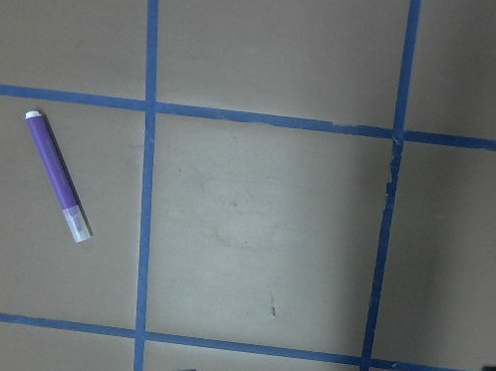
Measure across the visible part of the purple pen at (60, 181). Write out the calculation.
Real span ≈ 13.4 cm
Edge pixels: (31, 111), (84, 240)
Span in the image = √((84 − 31)² + (240 − 111)²) = 139 px
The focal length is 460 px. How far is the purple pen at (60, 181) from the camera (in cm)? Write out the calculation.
Distance from the camera = focal length × real span ÷ span in the image = 460 × 13.4 ÷ 139 = 44.3 cm
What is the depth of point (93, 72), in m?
0.442
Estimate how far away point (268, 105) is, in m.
0.442
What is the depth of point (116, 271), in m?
0.481
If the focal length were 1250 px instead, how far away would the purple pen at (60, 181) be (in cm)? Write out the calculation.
Distance from the camera = focal length × real span ÷ span in the image = 1250 × 13.4 ÷ 139 = 120.5 cm
